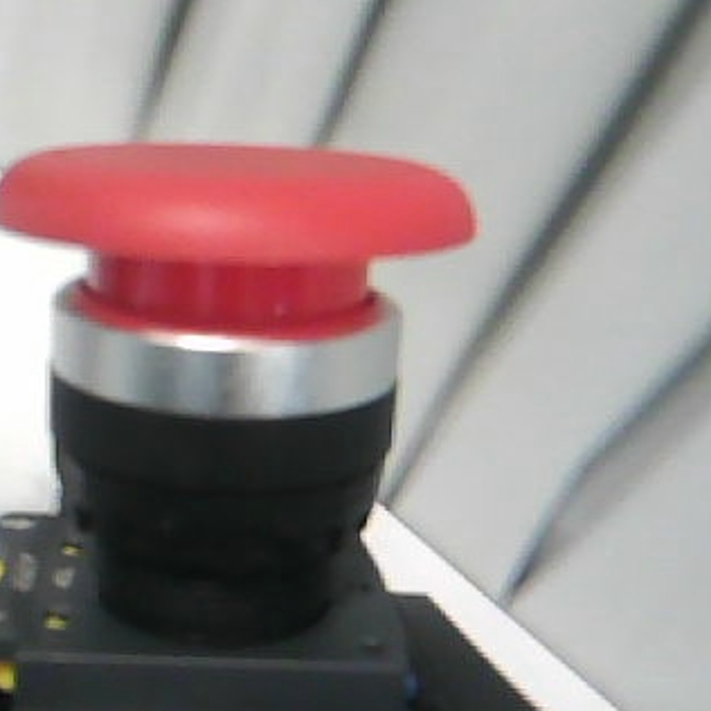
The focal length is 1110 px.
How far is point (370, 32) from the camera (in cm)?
51.5
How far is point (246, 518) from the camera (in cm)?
8.4
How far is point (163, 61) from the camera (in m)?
0.605
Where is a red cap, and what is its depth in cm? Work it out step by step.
Location: (257, 239)
Edge pixels: (22, 232), (450, 246)
Apparent size = sqrt((450 - 22)^2 + (246 - 232)^2) = 428 px
Actual size ≈ 3.2 cm
Depth = focal length * actual size / apparent size = 1110 * 3.2 / 428 = 8.3 cm
